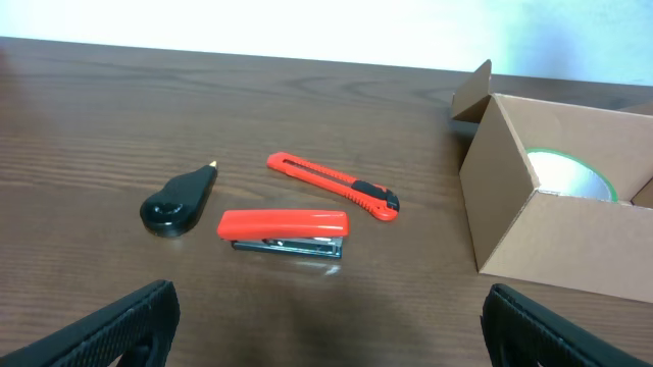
Operator: How far do the fingertips need to slide left or right to match up with the container at [552, 220]? Use m. Tell me briefly.
Robot: For the container at [552, 220]: 0.154 metres to the right.
Operator: How far must the arm move sideways so the gripper is aligned with the stapler at [284, 228]? Use m. Tell me briefly.
Robot: Maybe 0.034 metres to the left.
Operator: What is the projected distance from the fingertips to the stapler at [284, 228] along the approach direction? Use m. Answer in a sentence.
Robot: That'd be 0.144 metres.
Operator: Please estimate how far the container at [552, 220] lies ahead of the gripper tips along its pointing axis. Use m. Answer in a sentence.
Robot: It's 0.122 metres.
